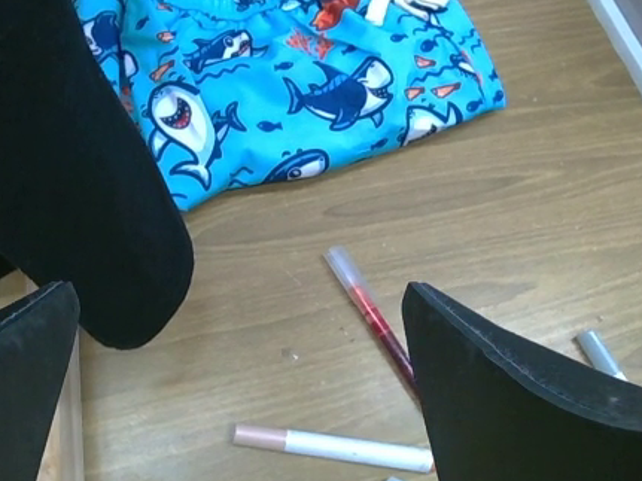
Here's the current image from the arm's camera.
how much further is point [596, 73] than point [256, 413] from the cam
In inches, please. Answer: 5.7 in.
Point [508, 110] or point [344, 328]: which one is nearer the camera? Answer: Point [344, 328].
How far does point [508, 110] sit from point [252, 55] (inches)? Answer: 8.1 in.
